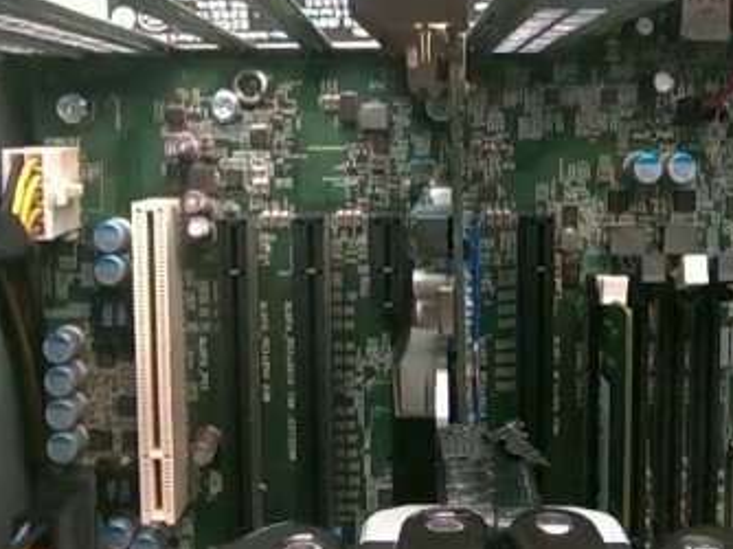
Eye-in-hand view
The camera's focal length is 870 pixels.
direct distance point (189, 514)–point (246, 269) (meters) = 0.072
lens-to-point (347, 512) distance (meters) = 0.253
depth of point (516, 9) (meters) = 0.143
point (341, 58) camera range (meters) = 0.233
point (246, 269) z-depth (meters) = 0.238
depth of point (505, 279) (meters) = 0.239
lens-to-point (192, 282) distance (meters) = 0.243
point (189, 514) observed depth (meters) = 0.254
